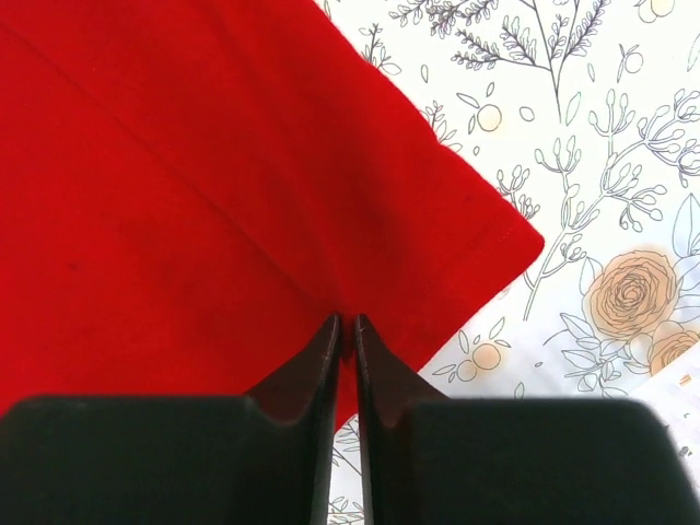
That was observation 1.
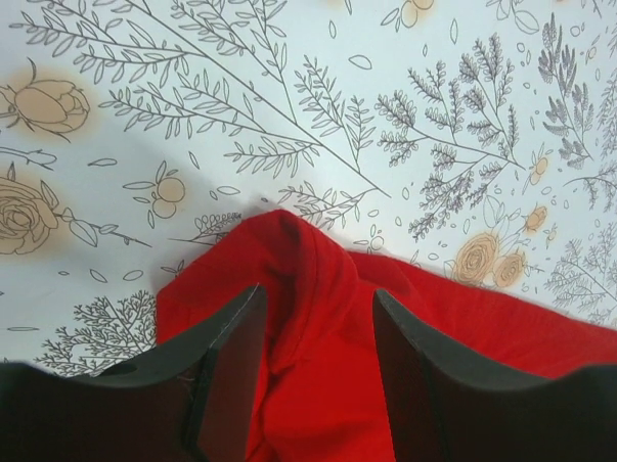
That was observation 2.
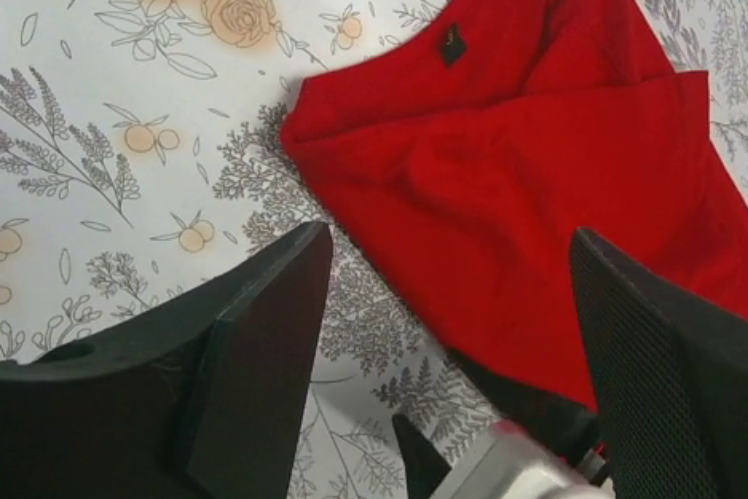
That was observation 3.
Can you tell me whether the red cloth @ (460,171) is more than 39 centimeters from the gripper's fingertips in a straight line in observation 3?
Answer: No.
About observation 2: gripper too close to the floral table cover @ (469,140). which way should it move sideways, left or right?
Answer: Left.
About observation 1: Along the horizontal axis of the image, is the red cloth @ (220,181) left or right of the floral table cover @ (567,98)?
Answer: Left.
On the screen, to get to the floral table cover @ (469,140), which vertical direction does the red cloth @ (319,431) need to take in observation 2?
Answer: Up.
